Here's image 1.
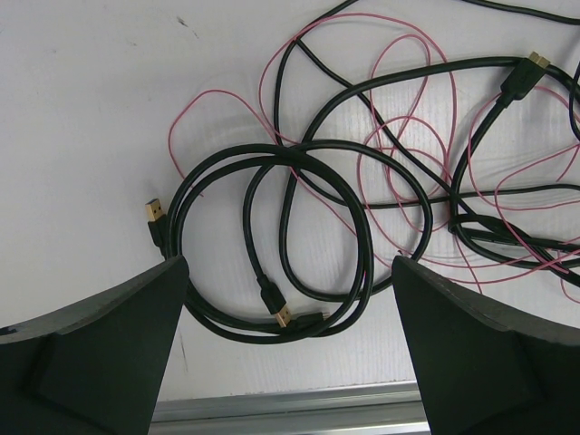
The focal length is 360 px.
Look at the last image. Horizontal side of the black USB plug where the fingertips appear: left
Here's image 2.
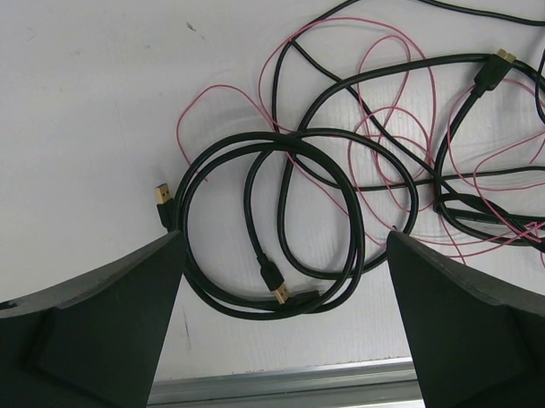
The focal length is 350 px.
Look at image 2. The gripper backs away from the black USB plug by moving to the left.
